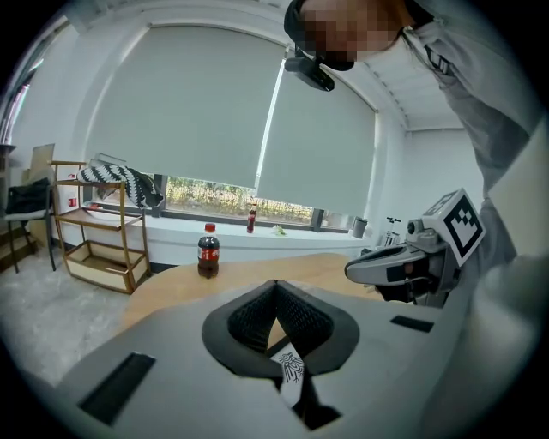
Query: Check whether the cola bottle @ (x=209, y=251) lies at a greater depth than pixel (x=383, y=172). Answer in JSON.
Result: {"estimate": false}
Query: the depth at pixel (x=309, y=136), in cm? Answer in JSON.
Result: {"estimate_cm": 127.4}
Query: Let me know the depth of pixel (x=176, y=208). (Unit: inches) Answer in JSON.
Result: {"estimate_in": 42.7}
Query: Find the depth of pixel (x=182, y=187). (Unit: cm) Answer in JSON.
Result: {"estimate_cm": 106.7}
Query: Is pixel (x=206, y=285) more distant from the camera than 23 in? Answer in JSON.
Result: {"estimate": false}
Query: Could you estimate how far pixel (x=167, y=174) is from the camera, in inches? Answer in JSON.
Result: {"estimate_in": 33.9}
